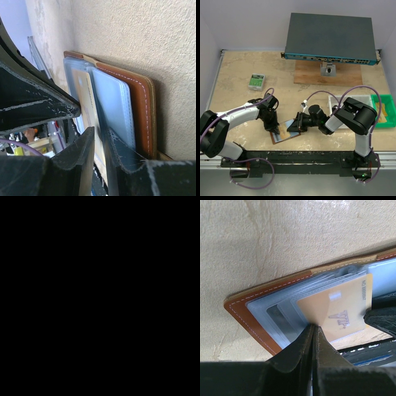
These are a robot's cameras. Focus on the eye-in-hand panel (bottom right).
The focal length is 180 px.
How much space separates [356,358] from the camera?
272mm

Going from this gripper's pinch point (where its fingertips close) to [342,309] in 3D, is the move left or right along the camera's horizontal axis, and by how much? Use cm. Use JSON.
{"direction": "right", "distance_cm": 2.2}

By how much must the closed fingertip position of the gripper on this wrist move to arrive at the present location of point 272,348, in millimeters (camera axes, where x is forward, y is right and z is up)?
(13, -36, -20)

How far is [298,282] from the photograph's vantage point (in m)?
0.113

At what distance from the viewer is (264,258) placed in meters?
0.099

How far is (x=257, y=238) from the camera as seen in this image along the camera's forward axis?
3.53 inches

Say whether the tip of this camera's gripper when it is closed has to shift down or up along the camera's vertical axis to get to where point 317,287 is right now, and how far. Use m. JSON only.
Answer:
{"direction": "up", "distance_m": 0.033}

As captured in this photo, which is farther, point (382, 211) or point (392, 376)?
point (382, 211)

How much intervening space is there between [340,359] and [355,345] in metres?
0.177

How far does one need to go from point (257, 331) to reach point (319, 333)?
0.049m

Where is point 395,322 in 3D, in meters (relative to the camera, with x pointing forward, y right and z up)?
(0.133, 0.080, -0.020)

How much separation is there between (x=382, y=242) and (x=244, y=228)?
3.23 inches

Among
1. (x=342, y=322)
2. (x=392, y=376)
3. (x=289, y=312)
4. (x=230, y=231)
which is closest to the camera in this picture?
(x=392, y=376)

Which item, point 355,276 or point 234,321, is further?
point 234,321

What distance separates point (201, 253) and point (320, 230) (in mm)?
59

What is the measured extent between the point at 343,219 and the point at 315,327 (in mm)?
79

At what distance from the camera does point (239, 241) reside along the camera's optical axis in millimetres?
89

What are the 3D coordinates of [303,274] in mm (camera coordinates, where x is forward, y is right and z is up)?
(111, 4, 15)

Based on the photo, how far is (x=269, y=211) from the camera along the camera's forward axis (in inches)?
3.19

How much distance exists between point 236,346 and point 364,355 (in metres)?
0.204

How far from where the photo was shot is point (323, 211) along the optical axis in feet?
0.280

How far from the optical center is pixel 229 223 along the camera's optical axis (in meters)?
0.082

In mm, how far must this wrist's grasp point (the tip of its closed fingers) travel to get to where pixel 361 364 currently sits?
201

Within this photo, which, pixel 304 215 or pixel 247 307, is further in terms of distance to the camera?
pixel 247 307

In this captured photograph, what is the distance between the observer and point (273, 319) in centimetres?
13.0

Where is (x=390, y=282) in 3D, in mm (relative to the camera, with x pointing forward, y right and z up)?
(129, 72, 12)

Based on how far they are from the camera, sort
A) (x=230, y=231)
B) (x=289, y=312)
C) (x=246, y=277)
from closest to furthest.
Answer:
(x=230, y=231)
(x=246, y=277)
(x=289, y=312)
